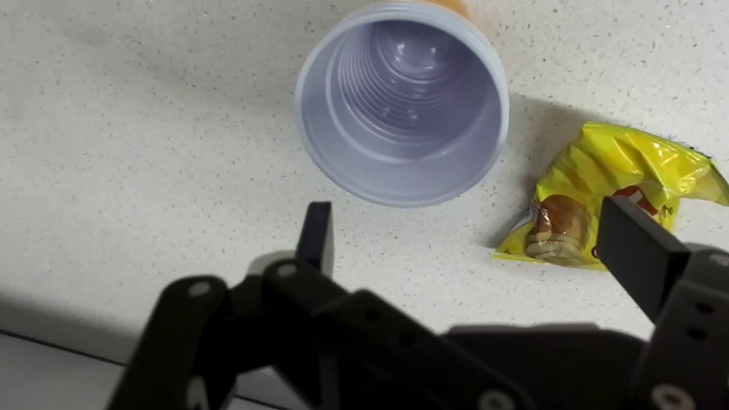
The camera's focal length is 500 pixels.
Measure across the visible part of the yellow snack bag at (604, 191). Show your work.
Actual size ≈ 13.8 cm
Edge pixels: (508, 235), (695, 151)
Apparent size = √((695 - 508)² + (235 - 151)²) = 205 px
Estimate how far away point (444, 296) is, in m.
0.436
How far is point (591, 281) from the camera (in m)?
0.399
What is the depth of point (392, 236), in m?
0.412
